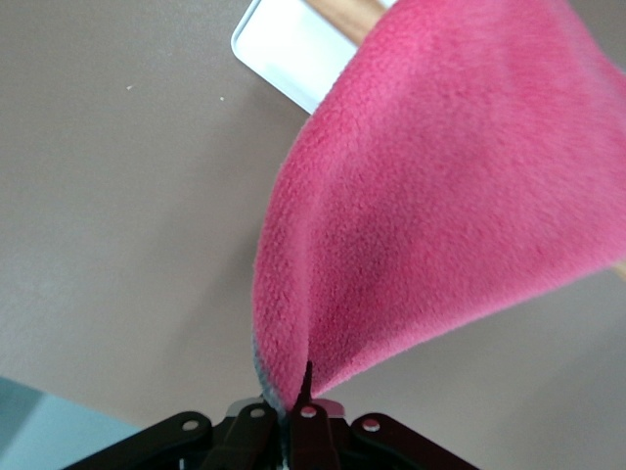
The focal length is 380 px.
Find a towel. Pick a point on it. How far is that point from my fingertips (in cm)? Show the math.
Where the fingertips would meet: at (292, 382), depth ≈ 16.4 cm
Towel: at (451, 186), depth ≈ 17.3 cm
Ahead = object depth − fingertip depth = 17.3 − 16.4 = 0.9 cm
Right of the fingertips ≈ 7.2 cm
Down from the fingertips ≈ -8.6 cm
Total distance = √(ahead² + right² + down²) = √(0.9² + 7.2² + (-8.6)²) = 11.3 cm
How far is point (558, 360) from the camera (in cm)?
36.5
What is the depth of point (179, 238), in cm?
26.9
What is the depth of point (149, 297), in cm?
28.6
